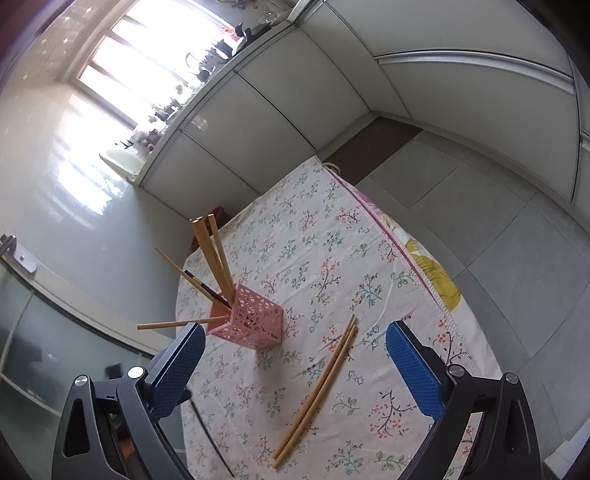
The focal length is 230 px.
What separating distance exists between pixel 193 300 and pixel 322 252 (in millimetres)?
468

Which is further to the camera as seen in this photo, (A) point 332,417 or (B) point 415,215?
(B) point 415,215

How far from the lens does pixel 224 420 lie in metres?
0.33

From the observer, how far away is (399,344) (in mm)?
92

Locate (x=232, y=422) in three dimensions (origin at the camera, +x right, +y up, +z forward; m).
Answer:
(-0.113, -0.286, 0.314)

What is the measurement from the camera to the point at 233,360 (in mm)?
398

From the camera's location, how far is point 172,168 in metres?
1.00

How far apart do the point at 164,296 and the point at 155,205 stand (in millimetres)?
577

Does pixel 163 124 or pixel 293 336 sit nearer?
pixel 293 336

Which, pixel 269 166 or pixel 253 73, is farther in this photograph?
pixel 269 166

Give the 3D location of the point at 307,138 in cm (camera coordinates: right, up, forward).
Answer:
(5.9, 64.1, 108.0)

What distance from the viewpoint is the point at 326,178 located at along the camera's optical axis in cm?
49.1

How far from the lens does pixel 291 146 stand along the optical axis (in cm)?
109.0

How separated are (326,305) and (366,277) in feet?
0.23

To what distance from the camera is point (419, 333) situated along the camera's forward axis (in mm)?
209

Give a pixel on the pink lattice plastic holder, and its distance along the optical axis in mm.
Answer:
[254,321], 325 mm

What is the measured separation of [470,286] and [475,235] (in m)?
0.15

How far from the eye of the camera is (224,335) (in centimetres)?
31.9
